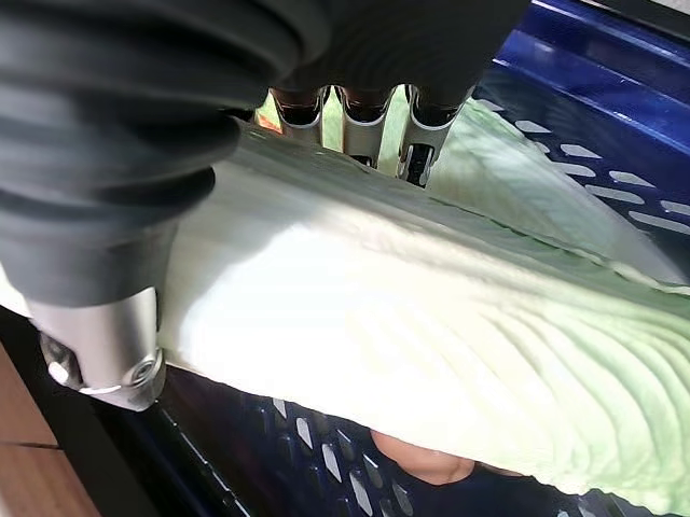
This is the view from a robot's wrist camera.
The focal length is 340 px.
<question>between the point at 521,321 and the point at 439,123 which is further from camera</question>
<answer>the point at 439,123</answer>
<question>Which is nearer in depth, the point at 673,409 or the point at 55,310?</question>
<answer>the point at 55,310</answer>
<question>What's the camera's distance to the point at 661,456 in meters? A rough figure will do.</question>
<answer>~0.09 meters</answer>
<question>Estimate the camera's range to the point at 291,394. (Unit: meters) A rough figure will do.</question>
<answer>~0.09 meters</answer>
